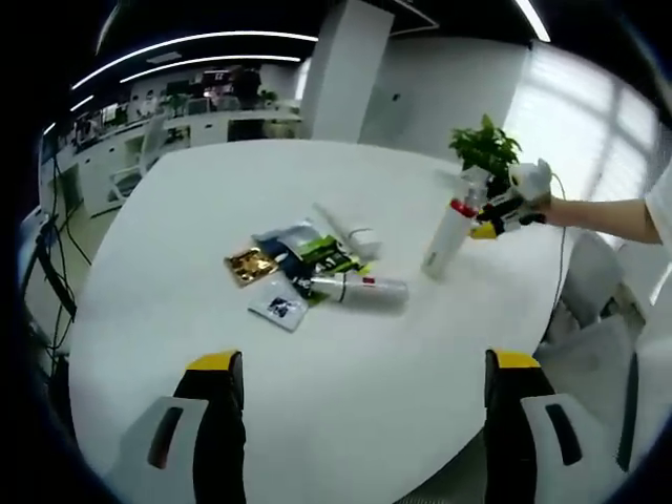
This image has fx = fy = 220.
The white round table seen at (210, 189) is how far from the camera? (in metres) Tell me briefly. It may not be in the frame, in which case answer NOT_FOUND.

Its depth is about 0.422 metres.

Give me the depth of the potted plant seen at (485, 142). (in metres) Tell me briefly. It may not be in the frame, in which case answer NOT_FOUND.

The camera is 0.796 metres from the potted plant seen at (485, 142).

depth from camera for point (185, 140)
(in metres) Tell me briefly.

About 2.489 metres from the camera.

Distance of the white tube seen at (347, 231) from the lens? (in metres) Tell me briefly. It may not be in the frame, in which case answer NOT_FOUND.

Roughly 0.364 metres.

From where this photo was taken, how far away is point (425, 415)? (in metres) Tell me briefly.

Maybe 0.177 metres.

